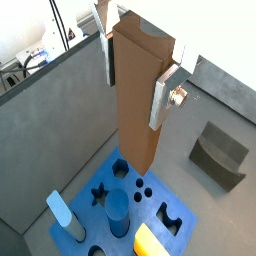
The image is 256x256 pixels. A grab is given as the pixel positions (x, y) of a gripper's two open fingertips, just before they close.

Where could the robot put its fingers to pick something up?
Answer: [[101, 216], [134, 206]]

